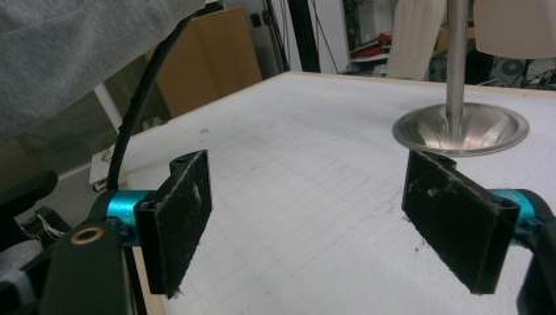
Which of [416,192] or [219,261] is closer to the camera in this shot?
[416,192]

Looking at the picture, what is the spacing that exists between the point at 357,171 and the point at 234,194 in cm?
15.4

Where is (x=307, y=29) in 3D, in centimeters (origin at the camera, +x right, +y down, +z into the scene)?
(15.6, -68.4, 152.9)

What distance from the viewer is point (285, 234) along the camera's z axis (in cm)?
27.7

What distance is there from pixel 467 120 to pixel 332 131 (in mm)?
176

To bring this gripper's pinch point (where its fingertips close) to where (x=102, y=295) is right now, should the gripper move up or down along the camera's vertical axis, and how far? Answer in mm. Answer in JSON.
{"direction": "down", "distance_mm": 16}

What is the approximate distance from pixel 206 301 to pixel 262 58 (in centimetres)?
243.7

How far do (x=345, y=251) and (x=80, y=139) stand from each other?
9.842 ft

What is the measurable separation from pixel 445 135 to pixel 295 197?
19.8 cm

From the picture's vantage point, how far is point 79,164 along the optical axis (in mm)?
2618

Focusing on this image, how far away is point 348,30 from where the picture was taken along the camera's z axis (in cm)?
292.2

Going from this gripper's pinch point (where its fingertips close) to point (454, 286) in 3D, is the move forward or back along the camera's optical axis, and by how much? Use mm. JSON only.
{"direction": "forward", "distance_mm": 80}

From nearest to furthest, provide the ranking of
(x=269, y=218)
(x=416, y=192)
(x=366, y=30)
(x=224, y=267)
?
(x=416, y=192) < (x=224, y=267) < (x=269, y=218) < (x=366, y=30)

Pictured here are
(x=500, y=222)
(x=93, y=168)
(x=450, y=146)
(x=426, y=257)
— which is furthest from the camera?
(x=93, y=168)

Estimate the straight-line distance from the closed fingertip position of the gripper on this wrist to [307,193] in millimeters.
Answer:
216

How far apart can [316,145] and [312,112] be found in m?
0.136

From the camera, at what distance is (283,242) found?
26.8 cm

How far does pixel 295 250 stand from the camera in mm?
256

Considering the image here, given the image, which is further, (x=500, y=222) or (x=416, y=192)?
(x=416, y=192)

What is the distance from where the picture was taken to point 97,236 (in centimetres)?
6.0

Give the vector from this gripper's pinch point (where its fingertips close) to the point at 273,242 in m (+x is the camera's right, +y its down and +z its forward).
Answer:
(-0.014, 0.075, 0.159)

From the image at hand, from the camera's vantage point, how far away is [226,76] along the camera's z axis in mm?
2057

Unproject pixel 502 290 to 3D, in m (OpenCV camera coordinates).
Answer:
(0.145, 0.087, 0.183)

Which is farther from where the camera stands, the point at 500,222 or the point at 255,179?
the point at 255,179

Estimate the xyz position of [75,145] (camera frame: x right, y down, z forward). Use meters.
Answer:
(-1.844, -0.106, 2.568)

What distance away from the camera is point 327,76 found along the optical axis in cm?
73.0

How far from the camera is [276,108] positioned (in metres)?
0.612
